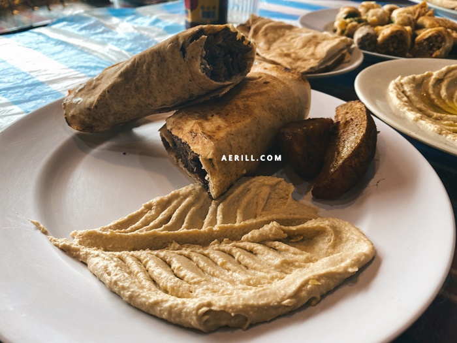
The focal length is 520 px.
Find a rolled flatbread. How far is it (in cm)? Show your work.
Location: (162, 78)
Edge pixels: (65, 116), (252, 44)
Apparent size = √((252 - 65)² + (116 - 44)²) = 200 px
Actual size ≈ 11.8 cm
Depth = focal length × actual size / apparent size = 520 × 11.8 / 200 = 30.7 cm
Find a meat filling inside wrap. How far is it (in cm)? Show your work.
Location: (221, 55)
Edge pixels: (183, 44), (247, 63)
Apparent size = √((247 - 183)² + (63 - 44)²) = 67 px
Actual size ≈ 4.0 cm
Depth = focal length × actual size / apparent size = 520 × 4.0 / 67 = 31.0 cm
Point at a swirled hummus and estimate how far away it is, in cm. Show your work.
Location: (223, 255)
Edge pixels: (51, 242), (372, 249)
Apparent size = √((372 - 51)² + (249 - 242)²) = 321 px
Actual size ≈ 15.4 cm
Depth = focal length × actual size / apparent size = 520 × 15.4 / 321 = 24.9 cm
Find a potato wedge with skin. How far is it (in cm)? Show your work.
Location: (346, 151)
Edge pixels: (330, 197), (363, 104)
Apparent size = √((363 - 330)² + (197 - 104)²) = 99 px
Actual size ≈ 5.5 cm
Depth = focal length × actual size / apparent size = 520 × 5.5 / 99 = 28.9 cm
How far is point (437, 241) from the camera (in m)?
0.243
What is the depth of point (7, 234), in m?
0.252
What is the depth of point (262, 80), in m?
0.323
